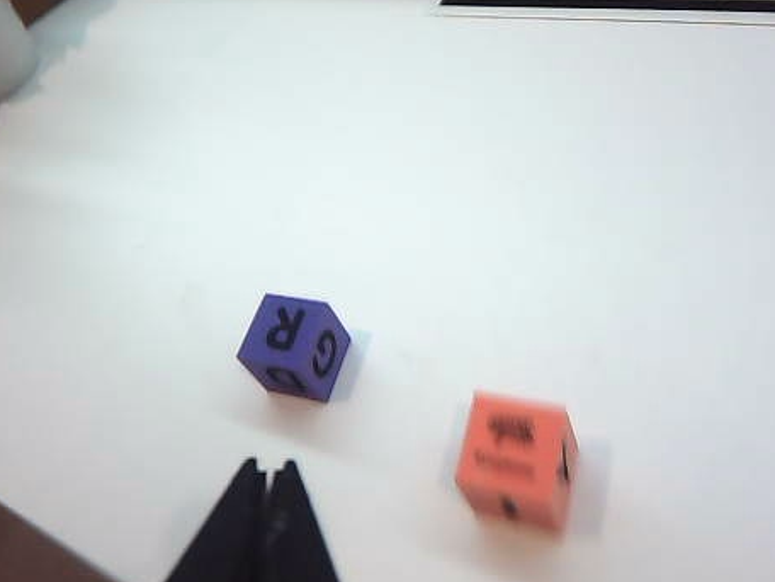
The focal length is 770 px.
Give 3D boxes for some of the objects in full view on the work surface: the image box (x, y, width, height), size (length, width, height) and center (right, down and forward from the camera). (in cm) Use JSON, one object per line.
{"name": "orange cube", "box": [455, 391, 123, 140], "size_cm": [5.5, 5.3, 5.1], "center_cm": [7.4, 9.5, 44.5]}
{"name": "purple cube", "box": [238, 294, 112, 108], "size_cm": [5.6, 5.2, 5.2], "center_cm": [-5.9, 4.3, 53.0]}

